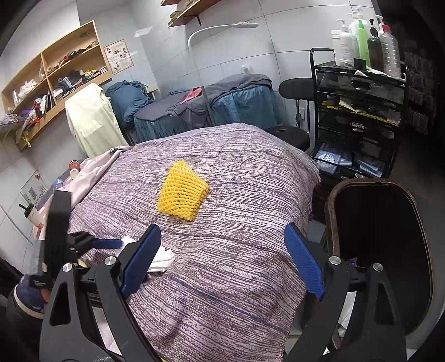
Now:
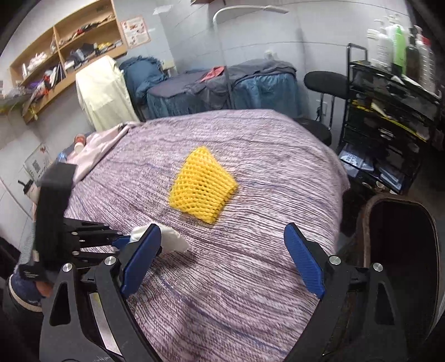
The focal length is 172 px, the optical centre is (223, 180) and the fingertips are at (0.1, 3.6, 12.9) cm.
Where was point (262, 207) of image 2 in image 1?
[227, 200]
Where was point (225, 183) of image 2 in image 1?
[199, 186]
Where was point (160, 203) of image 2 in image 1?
[151, 211]
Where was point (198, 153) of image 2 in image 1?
[177, 166]
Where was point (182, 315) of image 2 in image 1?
[167, 288]
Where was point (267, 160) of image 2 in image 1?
[232, 165]
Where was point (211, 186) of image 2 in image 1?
[189, 190]
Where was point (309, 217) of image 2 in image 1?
[267, 204]
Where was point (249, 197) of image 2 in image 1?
[217, 194]
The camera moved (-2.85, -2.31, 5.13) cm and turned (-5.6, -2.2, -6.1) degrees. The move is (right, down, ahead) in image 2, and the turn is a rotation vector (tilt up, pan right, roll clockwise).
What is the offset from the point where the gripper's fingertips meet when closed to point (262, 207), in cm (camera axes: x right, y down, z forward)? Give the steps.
Match in image 1: (227, 200)
Lens distortion: small
Without the rotation = (227, 200) rotated by (5.6, 2.2, 6.1) degrees = (232, 184)
Shift in x = 232 - 262 = -30 px
Pixels from centre = 232 - 223 = 9 px
Depth = (focal length * move right - pixels from centre * move ahead) / shift = (172 * (-2.85) - 9 * 5.13) / (-30) = (-490.2 - 46.17) / (-30) = -536.37 / (-30) = 17.9 cm
Right of the camera ~ 4.2 cm
Down from the camera ~ 2.9 cm
Offset = (right, down, depth) - fingertips = (4.2, 2.9, 17.9) - (0.1, 3.6, 12.9) = (4.1, -0.7, 5.0) cm
Would the fingertips close on that exact spot? no
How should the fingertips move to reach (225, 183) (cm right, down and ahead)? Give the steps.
Match in image 1: (199, 186)
Lens distortion: small
Without the rotation = (199, 186) rotated by (5.6, 2.2, 6.1) degrees = (206, 167)
Shift in x = 206 - 225 = -19 px
Pixels from centre = 206 - 223 = -17 px
Depth = (focal length * move right - pixels from centre * move ahead) / shift = (172 * (-2.85) - (-17) * 5.13) / (-19) = (-490.2 - (-87.21)) / (-19) = -402.99 / (-19) = 21.2 cm
Right of the camera = (x - centre x) * depth / focal length = (225 - 223) * 21.2 / 172 = 0.2 cm
Down from the camera = (y - centre y) * depth / focal length = (183 - 180) * 21.2 / 172 = 0.4 cm
Offset = (right, down, depth) - fingertips = (0.2, 0.4, 21.2) - (0.1, 3.6, 12.9) = (0.1, -3.2, 8.3) cm
Would the fingertips close on that exact spot? no
